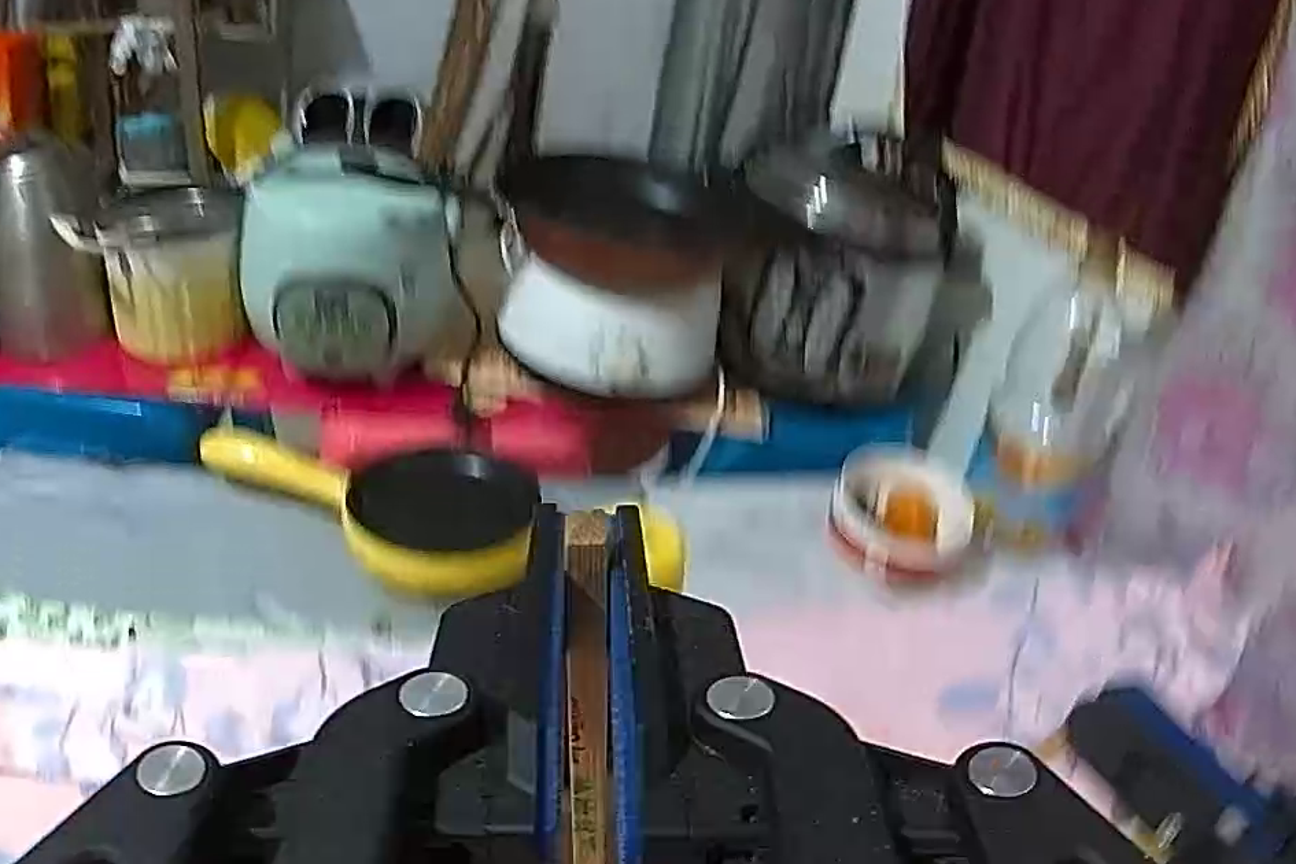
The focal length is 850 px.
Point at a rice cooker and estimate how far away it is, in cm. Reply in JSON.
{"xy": [350, 292], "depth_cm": 73.3}
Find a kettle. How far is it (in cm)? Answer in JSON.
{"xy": [45, 305], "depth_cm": 74.2}
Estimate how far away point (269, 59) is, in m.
1.930
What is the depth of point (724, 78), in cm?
214.8
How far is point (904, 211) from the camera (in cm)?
82.1
